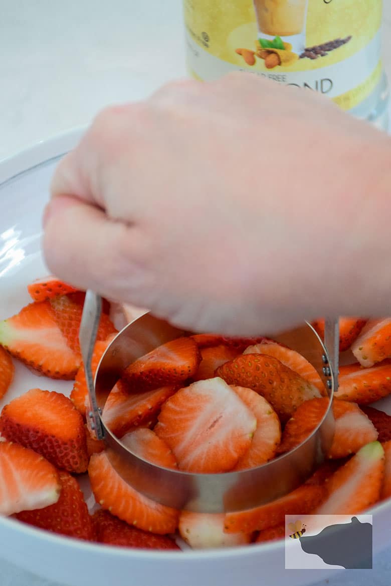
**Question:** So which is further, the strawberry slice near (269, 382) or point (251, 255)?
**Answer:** the strawberry slice near (269, 382)

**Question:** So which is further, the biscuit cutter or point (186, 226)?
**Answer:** the biscuit cutter

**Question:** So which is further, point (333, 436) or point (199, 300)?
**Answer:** point (333, 436)

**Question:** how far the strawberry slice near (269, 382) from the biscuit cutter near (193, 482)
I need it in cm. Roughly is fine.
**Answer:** 5 centimeters

